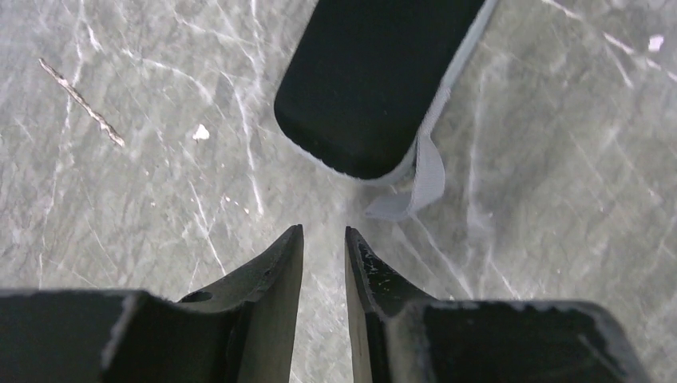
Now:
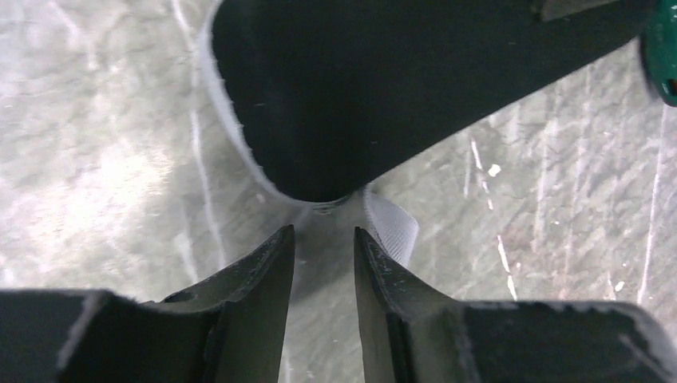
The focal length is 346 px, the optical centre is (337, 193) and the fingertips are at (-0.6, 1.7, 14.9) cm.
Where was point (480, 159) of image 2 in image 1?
[626, 45]
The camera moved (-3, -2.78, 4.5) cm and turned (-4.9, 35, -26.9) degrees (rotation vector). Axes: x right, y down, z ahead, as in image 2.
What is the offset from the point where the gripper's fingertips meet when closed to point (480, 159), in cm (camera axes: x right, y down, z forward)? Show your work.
In image 1: (626, 45)
Lens distortion: small
With the camera's turn undone = (626, 45) rotated by (4.9, -35, 26.9) degrees = (405, 124)
Shift in x = 405 − 480 = -75 px
Pixels from centre = 405 − 337 = 68 px
Depth = (focal length × move right − pixels from centre × move ahead) / shift = (346 × (-3) − 68 × 4.5) / (-75) = (-1038 − 306) / (-75) = -1344 / (-75) = 17.9 cm
Right of the camera = (x − centre x) × depth / focal length = (480 − 337) × 17.9 / 346 = 7.4 cm
Down from the camera = (y − centre y) × depth / focal length = (159 − 193) × 17.9 / 346 = -1.8 cm
Offset = (right, down, depth) − fingertips = (7.4, -1.8, 17.9) − (-0.6, 1.7, 14.9) = (8.0, -3.5, 3.0) cm
Is that point where the fingertips would close? no
